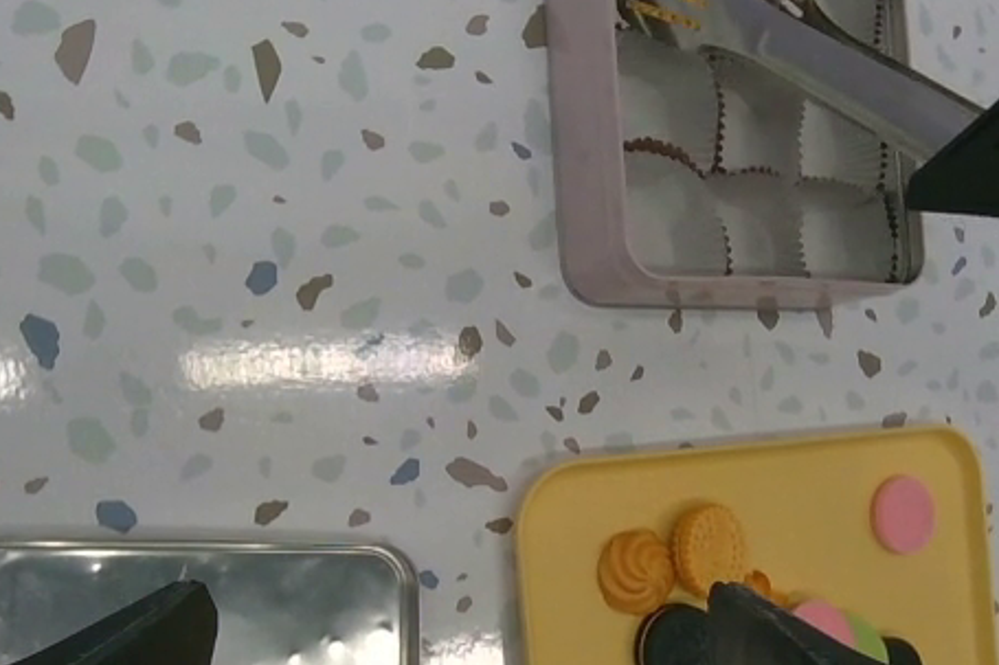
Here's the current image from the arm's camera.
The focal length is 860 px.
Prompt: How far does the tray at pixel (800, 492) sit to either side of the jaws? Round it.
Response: 17 centimetres right

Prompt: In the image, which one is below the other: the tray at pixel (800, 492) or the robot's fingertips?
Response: the robot's fingertips

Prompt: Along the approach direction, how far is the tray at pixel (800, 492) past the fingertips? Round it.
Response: 21 centimetres

